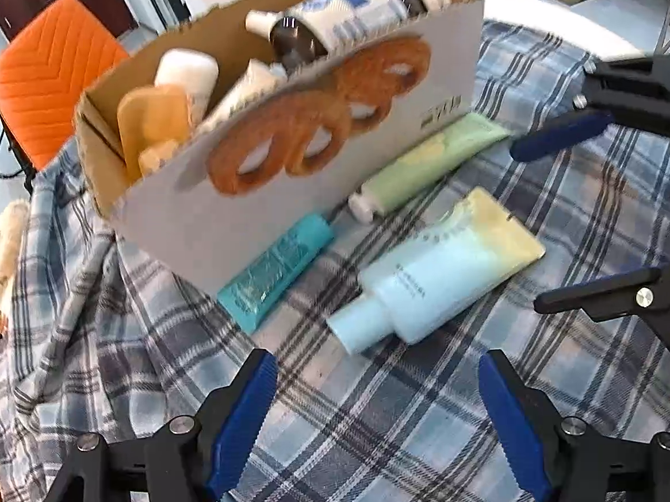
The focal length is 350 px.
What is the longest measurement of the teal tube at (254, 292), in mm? 71 mm
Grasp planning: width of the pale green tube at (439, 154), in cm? 2.3 cm
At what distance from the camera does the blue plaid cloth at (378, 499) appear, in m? 0.130 m
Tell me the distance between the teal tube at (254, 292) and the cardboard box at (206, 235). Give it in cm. 4.3 cm
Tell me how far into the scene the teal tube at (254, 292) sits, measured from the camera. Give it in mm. 174 mm
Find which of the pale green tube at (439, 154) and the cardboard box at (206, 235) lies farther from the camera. the pale green tube
